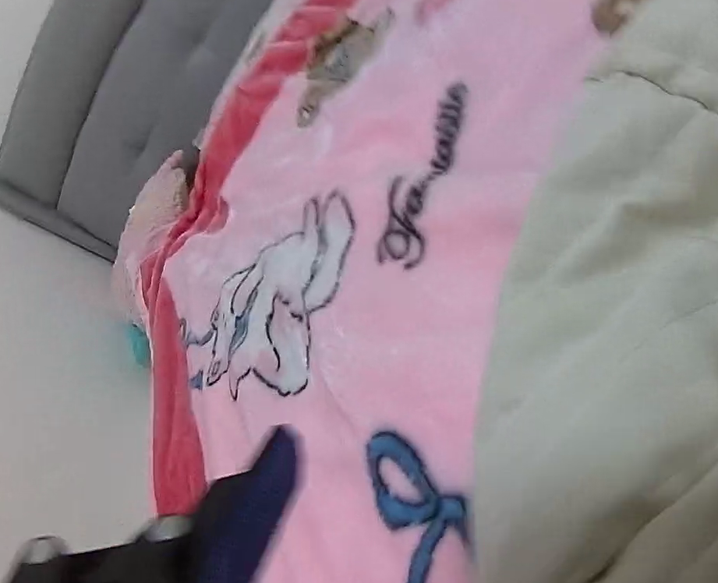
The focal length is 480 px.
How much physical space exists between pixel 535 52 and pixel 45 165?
4.262ft

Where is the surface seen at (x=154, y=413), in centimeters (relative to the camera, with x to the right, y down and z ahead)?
(-31.5, 17.7, 66.4)

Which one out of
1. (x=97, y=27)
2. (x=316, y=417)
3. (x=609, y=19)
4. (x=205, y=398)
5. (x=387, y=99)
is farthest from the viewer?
(x=97, y=27)

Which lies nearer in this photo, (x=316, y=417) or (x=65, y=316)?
(x=316, y=417)

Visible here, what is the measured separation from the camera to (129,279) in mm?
970

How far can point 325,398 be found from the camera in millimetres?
330

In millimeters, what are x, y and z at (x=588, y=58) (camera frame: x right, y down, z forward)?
(125, -137, 229)

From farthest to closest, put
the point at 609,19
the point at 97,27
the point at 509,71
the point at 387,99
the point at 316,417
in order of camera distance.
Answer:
1. the point at 97,27
2. the point at 387,99
3. the point at 316,417
4. the point at 509,71
5. the point at 609,19

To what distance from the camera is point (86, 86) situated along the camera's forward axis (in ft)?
3.26

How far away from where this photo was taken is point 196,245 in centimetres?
77.5

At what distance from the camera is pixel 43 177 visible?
1.10 meters

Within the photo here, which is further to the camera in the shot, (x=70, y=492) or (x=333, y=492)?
(x=70, y=492)

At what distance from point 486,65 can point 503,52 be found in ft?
0.06

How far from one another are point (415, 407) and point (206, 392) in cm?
37.1

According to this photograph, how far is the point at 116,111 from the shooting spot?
1.04m

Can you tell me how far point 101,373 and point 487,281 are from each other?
38.53 inches

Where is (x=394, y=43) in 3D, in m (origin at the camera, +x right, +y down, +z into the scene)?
(0.027, -0.260, 0.455)

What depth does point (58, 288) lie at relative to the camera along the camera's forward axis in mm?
1050

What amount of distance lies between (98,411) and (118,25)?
34.47 inches

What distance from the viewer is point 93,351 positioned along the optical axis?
982mm

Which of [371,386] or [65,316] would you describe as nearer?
[371,386]

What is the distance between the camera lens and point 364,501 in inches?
10.28

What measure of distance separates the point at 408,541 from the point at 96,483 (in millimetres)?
762
